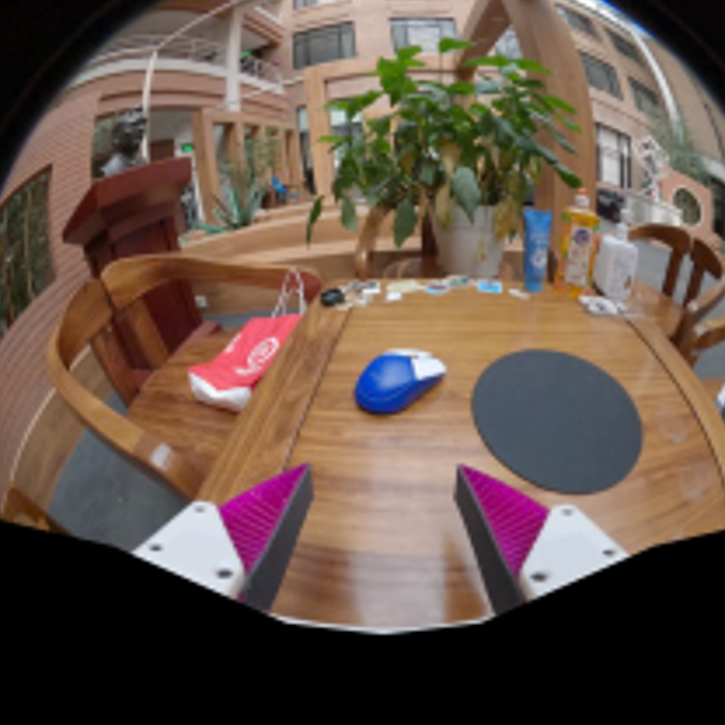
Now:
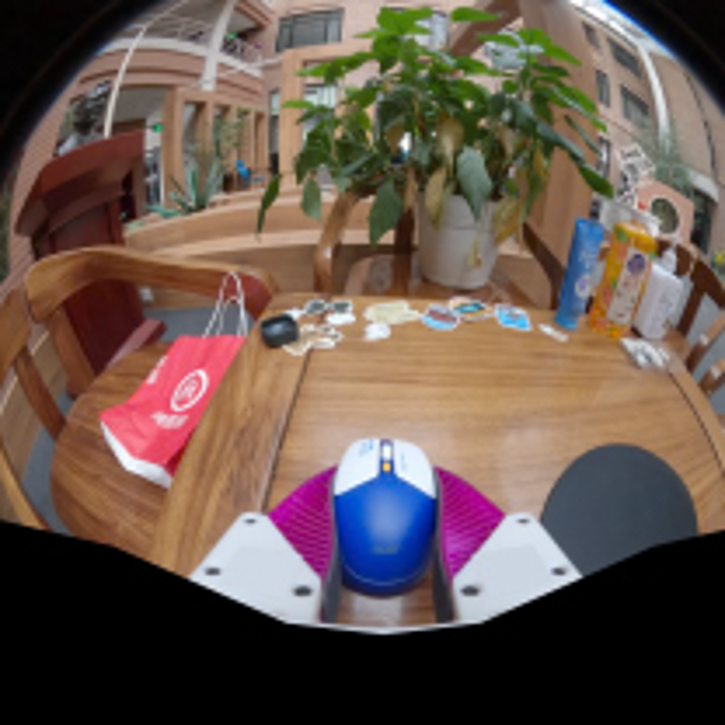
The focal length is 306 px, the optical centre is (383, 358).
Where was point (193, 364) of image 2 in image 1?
[265, 334]
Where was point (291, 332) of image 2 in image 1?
[340, 298]
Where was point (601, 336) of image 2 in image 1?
[561, 295]
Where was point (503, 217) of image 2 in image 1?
[499, 218]
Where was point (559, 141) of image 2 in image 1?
[535, 149]
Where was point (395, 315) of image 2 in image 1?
[406, 287]
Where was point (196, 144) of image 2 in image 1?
[231, 164]
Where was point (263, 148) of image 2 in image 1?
[296, 164]
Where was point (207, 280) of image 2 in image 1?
[273, 276]
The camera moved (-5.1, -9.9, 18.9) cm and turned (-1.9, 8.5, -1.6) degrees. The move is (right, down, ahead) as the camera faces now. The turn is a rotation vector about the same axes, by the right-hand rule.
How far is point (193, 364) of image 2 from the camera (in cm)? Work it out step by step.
Same point in image 1: (265, 334)
Lens distortion: too large to triangulate
Estimated depth ≈ 46.2 cm
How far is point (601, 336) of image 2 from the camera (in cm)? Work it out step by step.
Same point in image 1: (561, 295)
Lens distortion: too large to triangulate
Estimated depth ≈ 37.3 cm
